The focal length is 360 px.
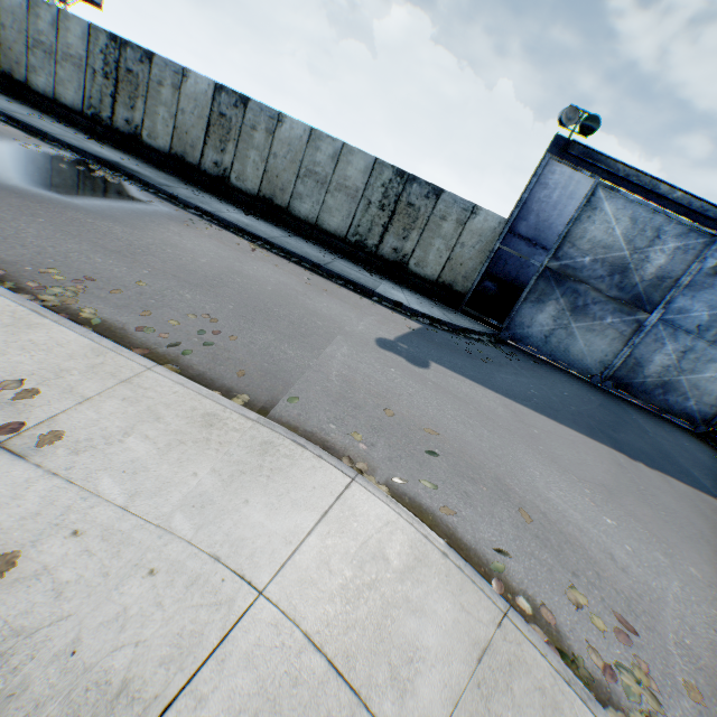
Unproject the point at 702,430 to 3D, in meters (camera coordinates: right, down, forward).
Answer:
(12.39, 2.60, 12.89)

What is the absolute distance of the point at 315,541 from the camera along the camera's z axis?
8.76 ft

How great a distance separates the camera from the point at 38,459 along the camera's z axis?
2.36 metres

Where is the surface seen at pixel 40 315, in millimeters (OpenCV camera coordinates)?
(-3187, -433, 3598)

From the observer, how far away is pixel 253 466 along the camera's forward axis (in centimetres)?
304

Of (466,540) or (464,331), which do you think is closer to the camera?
(466,540)

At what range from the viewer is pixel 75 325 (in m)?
3.68

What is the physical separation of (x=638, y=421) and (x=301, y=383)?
11047mm

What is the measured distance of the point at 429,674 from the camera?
220 centimetres

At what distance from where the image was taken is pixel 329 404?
4.71 m

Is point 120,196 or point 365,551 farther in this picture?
point 120,196

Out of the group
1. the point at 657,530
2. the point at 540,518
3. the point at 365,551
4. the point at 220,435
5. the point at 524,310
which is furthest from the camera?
the point at 524,310

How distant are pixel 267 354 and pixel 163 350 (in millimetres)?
1362

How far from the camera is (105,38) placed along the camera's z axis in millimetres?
12477

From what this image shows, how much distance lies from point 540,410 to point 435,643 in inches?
264

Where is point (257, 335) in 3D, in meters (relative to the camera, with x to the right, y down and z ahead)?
(-1.57, -0.36, 5.56)

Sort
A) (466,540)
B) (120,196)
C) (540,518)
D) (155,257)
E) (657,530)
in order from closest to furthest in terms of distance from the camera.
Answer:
(466,540)
(540,518)
(657,530)
(155,257)
(120,196)

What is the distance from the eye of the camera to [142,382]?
337 centimetres

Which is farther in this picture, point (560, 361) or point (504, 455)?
point (560, 361)

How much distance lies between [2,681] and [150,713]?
62 cm

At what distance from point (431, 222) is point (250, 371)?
9.99m

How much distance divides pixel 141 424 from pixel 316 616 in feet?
6.54

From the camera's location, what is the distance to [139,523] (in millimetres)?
2271
